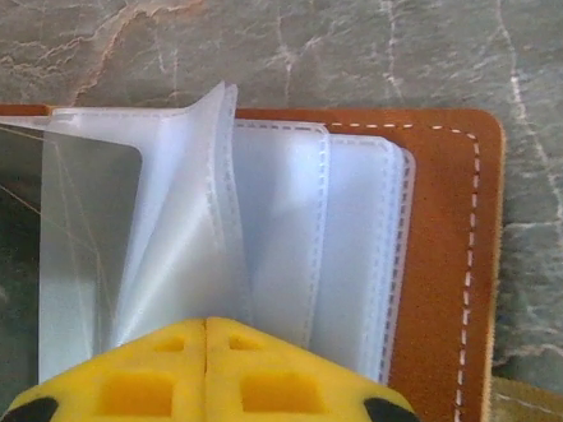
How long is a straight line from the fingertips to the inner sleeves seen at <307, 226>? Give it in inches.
~1.2 in
